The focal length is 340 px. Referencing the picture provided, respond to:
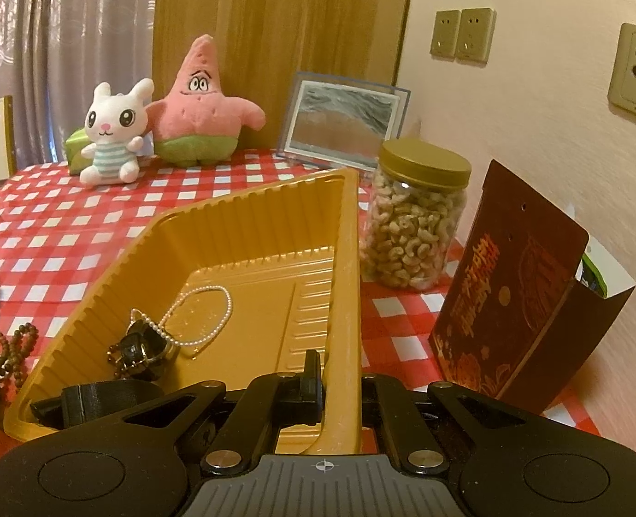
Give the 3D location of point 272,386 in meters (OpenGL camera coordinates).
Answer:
(-0.012, -0.034, -0.088)

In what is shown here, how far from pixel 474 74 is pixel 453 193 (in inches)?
9.57

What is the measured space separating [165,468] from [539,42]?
0.449 m

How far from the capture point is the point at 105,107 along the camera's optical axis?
0.452 meters

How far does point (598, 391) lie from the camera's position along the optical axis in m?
0.215

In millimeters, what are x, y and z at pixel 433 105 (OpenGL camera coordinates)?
(194, 263, -524)

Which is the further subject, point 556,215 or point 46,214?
point 46,214

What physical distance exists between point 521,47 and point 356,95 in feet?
1.021

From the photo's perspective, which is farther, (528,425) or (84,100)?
(84,100)

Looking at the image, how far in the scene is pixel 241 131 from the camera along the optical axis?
0.654m

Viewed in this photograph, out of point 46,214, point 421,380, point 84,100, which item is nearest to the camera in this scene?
point 421,380

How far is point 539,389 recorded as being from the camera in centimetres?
18.0

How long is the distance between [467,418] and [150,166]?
2.162 feet

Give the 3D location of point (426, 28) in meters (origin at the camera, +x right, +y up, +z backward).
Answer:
(0.196, 0.427, -0.511)

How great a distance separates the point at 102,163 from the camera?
1.581 ft

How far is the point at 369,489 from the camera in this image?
4.7cm

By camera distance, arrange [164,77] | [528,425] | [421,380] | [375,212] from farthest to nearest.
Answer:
[164,77], [375,212], [421,380], [528,425]

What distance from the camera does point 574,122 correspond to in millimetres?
249

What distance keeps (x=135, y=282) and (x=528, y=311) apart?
27.0 cm

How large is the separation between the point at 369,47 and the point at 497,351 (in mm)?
644

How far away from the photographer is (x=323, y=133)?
59.8 cm

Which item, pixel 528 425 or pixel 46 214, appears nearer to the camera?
pixel 528 425

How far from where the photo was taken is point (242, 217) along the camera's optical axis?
0.291 meters
